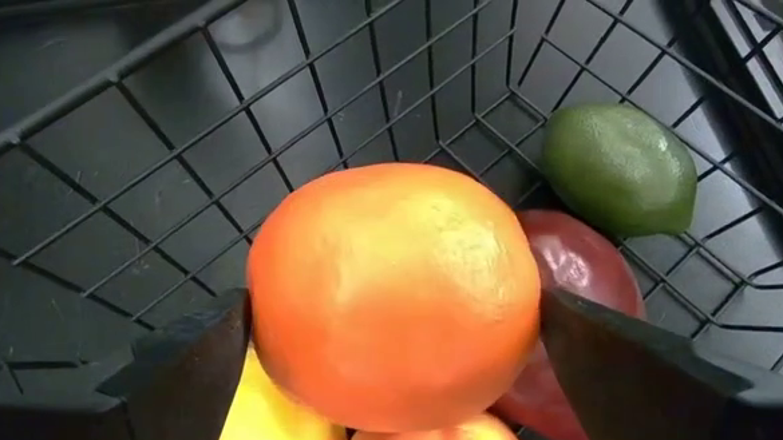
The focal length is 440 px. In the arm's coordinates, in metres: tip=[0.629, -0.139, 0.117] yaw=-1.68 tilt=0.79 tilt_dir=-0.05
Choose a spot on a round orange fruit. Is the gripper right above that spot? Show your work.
Round orange fruit: pixel (394, 294)
Spot straight below the gripper: (406, 313)
Gap right in the image ≈ -0.004 m
Gap up in the image ≈ -0.004 m
Image right, in the arm's axes = (cos(yaw), sin(yaw)) = (cos(-1.68), sin(-1.68)) = (-0.109, -0.994)
Image up, in the arm's axes = (-sin(yaw), cos(yaw)) = (0.994, -0.109)
Move = gap right × image right + gap up × image up = -0.004 × (-0.109, -0.994) + (-0.004) × (0.994, -0.109) = (-0.004, 0.004) m
New position = tip + move = (0.629, -0.139) + (-0.004, 0.004) = (0.625, -0.135) m
Length of the move = √((-0.004)² + 0.004²) = 0.006 m
Lined up (within 0.02 m)? 0.006 < 0.02, so yes
